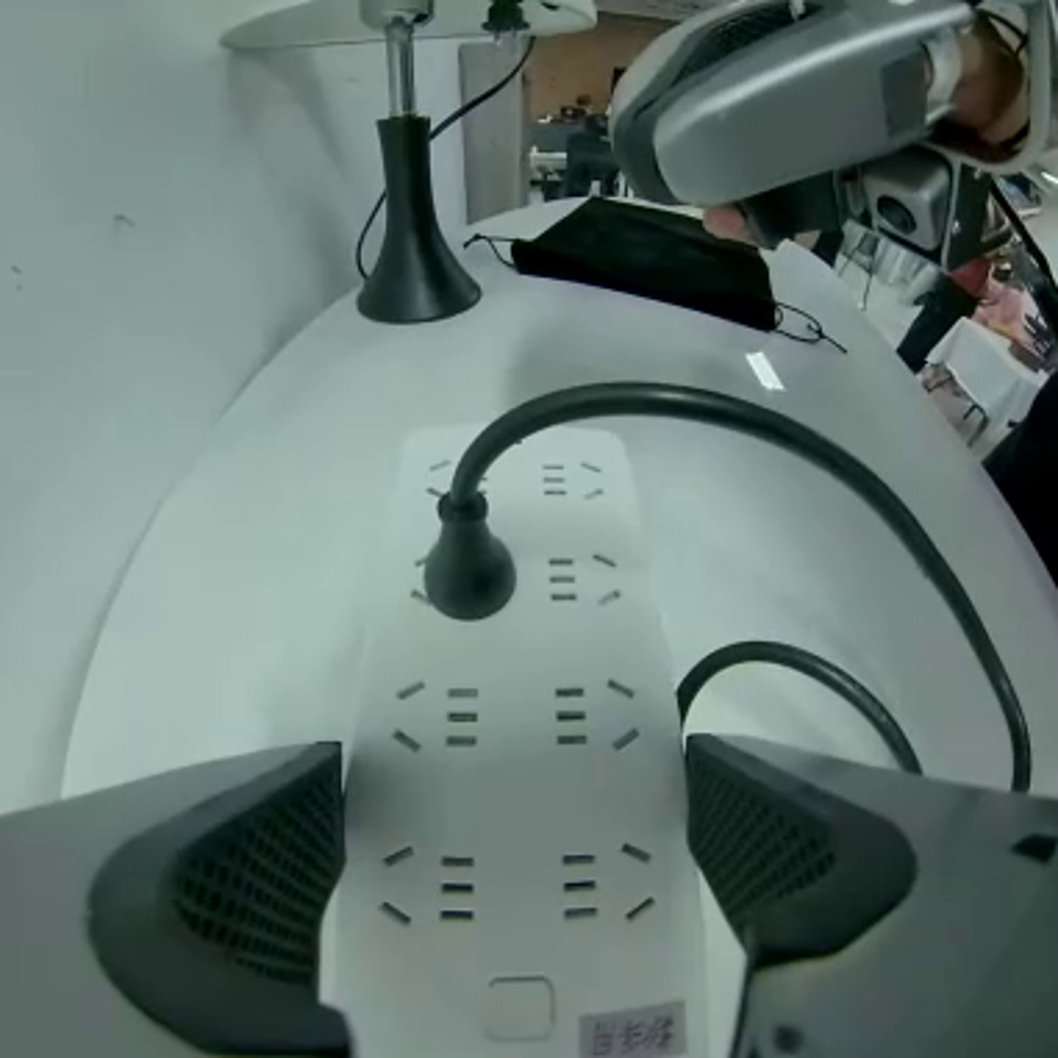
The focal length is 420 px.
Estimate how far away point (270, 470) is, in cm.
19.5
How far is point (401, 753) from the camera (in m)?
0.086
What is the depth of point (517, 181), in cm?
83.1
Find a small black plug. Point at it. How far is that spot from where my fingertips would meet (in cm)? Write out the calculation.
Where the fingertips would meet: at (552, 738), depth ≈ 11.0 cm
Small black plug: at (470, 570), depth ≈ 9.4 cm
Ahead = object depth − fingertip depth = 9.4 − 11.0 = -1.6 cm
Right of the fingertips ≈ -2.0 cm
Down from the fingertips ≈ -4.8 cm
Distance = √(ahead² + right² + down²) = √((-1.6)² + (-2.0)² + (-4.8)²) = 5.4 cm
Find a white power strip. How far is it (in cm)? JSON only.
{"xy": [495, 926], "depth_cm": 6.6}
